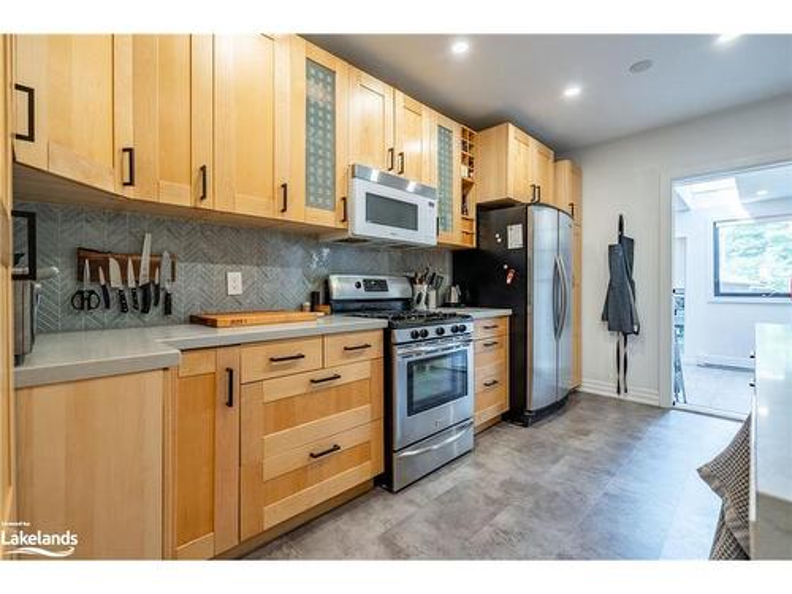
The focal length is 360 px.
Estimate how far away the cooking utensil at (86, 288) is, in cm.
155.5
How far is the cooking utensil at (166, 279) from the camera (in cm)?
175.7
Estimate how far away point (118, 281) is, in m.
1.606
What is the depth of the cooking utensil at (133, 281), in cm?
164.9
